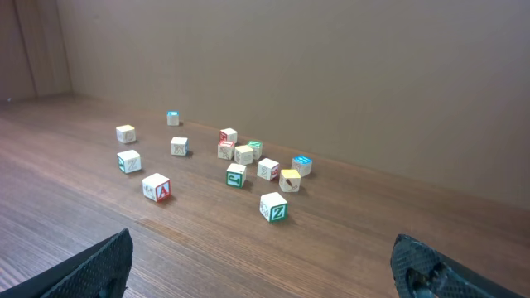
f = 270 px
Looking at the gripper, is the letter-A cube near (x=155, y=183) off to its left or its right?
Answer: left
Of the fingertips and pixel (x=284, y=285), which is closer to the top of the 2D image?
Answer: the fingertips
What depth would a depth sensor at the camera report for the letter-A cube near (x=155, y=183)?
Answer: around 415 mm
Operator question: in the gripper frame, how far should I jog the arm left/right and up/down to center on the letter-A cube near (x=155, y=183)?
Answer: left: 168 mm, then down: 151 mm
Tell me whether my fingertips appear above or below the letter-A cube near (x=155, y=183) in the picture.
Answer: below
